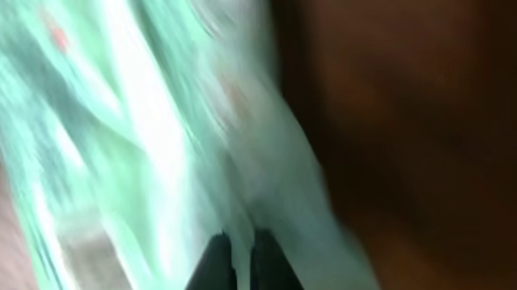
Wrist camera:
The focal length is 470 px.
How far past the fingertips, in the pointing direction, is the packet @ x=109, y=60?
4.4 centimetres
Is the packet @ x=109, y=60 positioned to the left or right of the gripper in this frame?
Left
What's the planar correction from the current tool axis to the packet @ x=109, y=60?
Left 3.3 centimetres and up 3.0 centimetres
